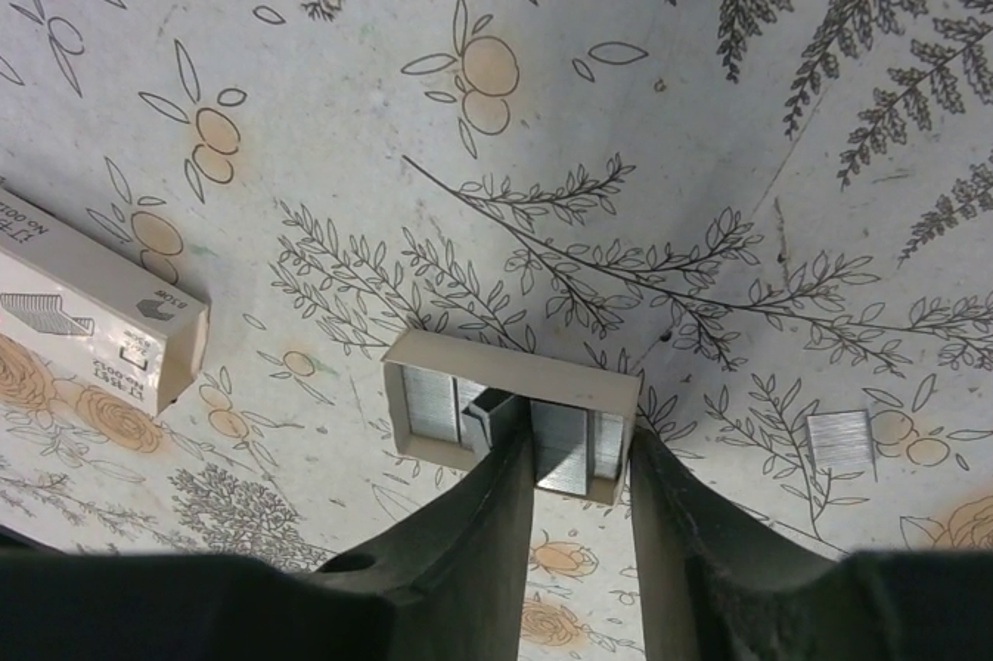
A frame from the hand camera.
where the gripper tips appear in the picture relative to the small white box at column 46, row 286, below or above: Below.
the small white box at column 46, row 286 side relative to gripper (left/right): Left.
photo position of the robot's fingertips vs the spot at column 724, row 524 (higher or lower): Higher.
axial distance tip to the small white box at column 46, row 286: 2.2 centimeters.
